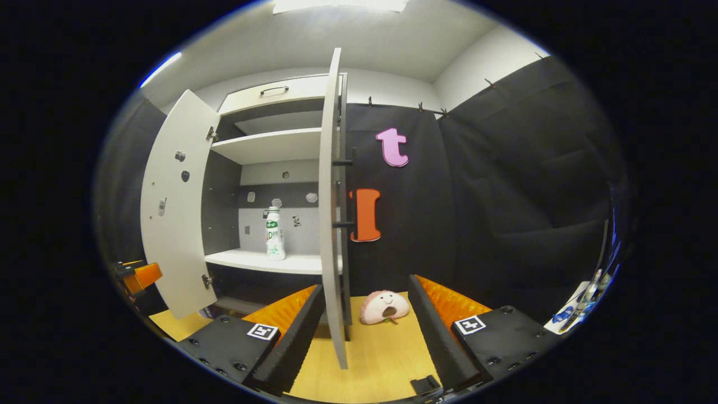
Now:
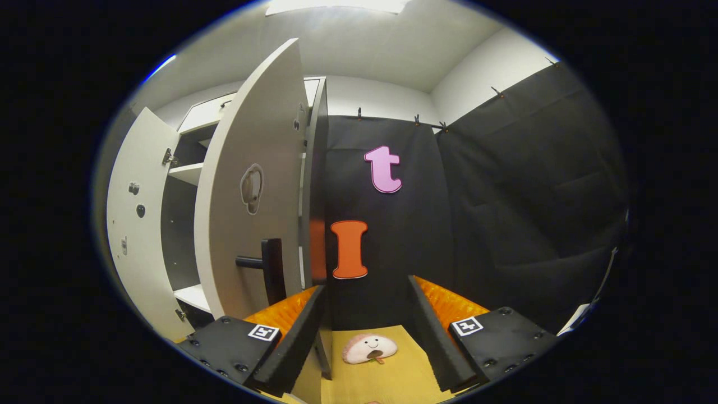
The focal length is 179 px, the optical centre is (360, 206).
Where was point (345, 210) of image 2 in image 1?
[362, 180]
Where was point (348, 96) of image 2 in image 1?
[358, 86]
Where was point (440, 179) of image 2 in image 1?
[442, 157]
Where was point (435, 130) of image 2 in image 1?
[437, 115]
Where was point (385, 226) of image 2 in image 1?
[395, 195]
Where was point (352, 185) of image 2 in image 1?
[366, 159]
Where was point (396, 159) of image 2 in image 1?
[403, 139]
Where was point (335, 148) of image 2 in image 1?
[351, 130]
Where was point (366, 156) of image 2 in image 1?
[377, 136]
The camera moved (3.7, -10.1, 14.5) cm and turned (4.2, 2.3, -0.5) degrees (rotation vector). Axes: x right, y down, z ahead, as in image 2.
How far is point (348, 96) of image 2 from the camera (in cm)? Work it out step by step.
Match in image 1: (358, 86)
Lens distortion: too large to triangulate
Depth by eye ~ 128.5 cm
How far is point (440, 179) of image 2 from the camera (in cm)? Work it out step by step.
Match in image 1: (442, 157)
Lens distortion: too large to triangulate
Depth by eye ~ 86.8 cm
